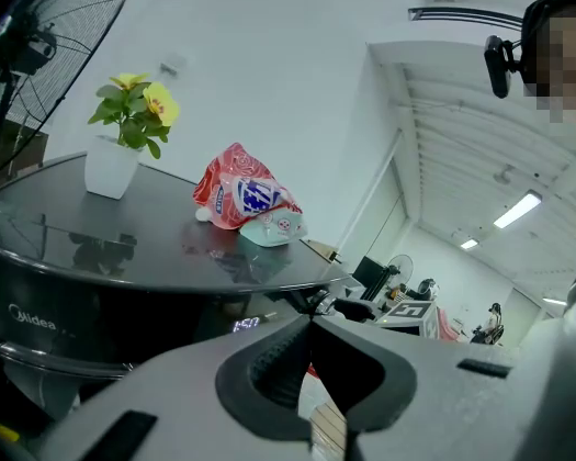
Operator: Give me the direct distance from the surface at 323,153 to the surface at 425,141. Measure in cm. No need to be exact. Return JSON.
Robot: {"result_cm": 187}
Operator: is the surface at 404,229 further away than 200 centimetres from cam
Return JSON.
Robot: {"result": true}
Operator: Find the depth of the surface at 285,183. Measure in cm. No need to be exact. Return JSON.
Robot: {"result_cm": 109}
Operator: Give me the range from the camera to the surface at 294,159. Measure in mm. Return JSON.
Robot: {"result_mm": 1039}
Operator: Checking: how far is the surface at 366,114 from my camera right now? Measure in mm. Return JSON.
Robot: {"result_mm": 1212}
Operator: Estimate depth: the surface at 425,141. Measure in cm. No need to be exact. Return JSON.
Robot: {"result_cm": 171}
